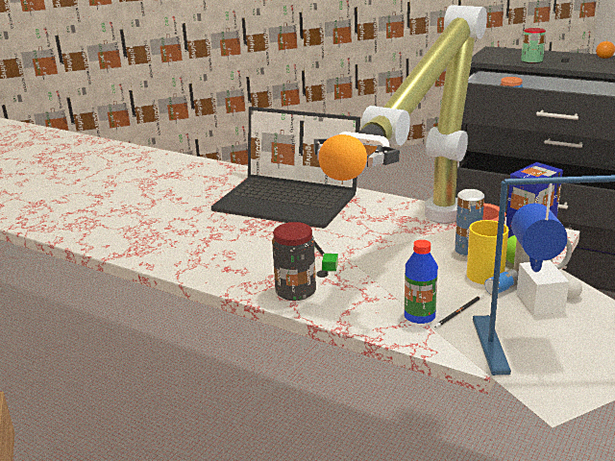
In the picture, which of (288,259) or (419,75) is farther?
(419,75)

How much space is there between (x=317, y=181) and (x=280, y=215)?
0.630 feet

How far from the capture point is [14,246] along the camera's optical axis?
3258 millimetres

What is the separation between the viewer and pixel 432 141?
1621 mm

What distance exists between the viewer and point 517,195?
1497 mm

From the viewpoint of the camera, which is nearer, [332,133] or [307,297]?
[307,297]

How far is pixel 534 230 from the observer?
1.153 meters

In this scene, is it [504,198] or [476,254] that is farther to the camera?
[476,254]

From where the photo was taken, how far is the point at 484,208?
1.647 m

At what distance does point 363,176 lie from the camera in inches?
150.71

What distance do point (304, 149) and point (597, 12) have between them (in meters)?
3.058

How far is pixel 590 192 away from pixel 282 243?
1.462 m

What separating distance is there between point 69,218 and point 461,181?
4.646ft

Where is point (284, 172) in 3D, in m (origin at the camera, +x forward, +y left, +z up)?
(1.901, 0.058, 0.149)

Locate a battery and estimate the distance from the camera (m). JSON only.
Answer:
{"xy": [504, 281], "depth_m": 1.390}

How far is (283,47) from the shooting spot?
148.08 inches

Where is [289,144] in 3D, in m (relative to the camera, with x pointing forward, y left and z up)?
(1.876, 0.045, 0.218)

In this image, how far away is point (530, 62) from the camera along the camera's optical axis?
257.5 cm

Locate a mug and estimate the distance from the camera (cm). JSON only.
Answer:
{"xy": [484, 250], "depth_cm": 140.2}
